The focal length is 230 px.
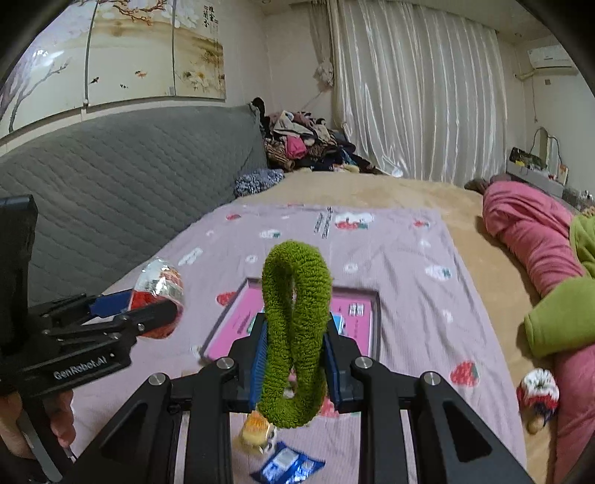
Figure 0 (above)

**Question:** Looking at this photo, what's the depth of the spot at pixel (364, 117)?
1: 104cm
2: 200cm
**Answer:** 2

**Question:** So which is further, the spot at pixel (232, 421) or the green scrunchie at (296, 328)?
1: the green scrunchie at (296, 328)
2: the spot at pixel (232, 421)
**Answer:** 2

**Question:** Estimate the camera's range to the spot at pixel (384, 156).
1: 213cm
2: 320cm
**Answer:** 1

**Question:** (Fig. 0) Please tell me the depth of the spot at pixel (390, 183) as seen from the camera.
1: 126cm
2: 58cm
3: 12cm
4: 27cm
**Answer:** 1

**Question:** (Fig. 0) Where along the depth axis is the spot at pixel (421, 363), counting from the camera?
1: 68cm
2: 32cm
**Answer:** 2

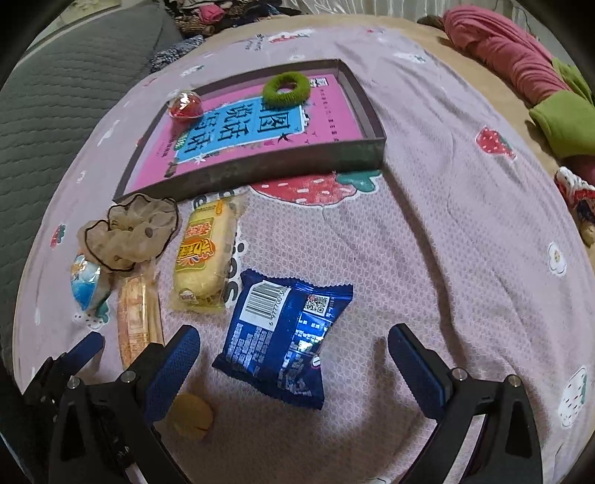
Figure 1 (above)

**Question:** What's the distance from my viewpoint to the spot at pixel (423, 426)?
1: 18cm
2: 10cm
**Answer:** 2

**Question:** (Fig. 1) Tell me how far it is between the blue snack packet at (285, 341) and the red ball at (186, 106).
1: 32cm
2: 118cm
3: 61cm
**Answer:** 1

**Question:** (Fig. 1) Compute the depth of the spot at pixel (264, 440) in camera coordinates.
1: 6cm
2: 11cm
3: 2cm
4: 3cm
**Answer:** 2

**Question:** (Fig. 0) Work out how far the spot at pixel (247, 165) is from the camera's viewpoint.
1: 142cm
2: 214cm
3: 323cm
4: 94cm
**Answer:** 1

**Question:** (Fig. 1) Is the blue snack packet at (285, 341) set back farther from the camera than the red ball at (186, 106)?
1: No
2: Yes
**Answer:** 1

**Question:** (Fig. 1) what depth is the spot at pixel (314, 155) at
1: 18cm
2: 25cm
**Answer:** 1

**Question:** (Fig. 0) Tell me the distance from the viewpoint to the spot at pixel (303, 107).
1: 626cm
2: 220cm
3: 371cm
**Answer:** 2

